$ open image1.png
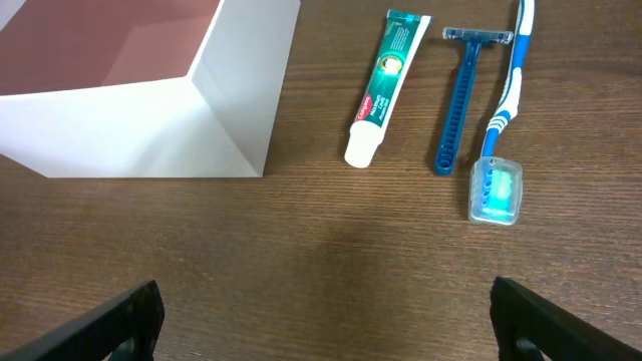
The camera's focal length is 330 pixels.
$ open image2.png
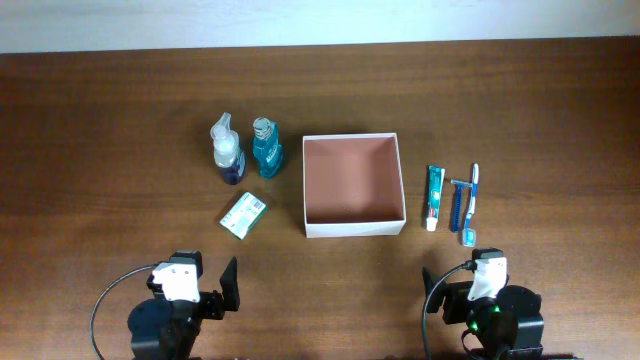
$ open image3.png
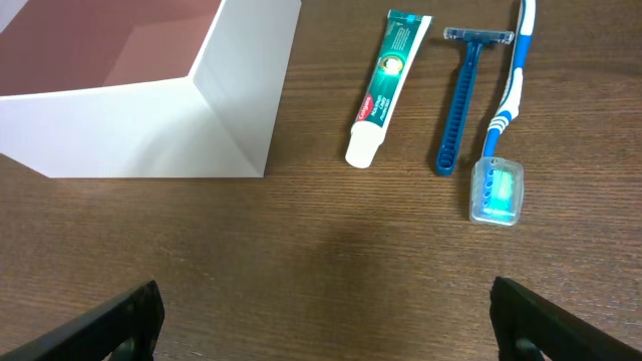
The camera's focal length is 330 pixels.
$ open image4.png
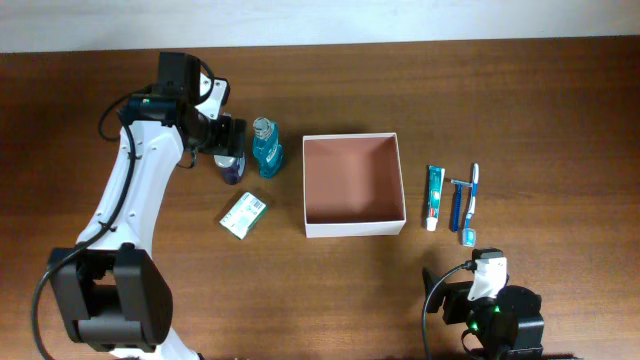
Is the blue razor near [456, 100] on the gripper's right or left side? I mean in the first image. right
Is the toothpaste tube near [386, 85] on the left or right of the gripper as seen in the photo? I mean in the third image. right
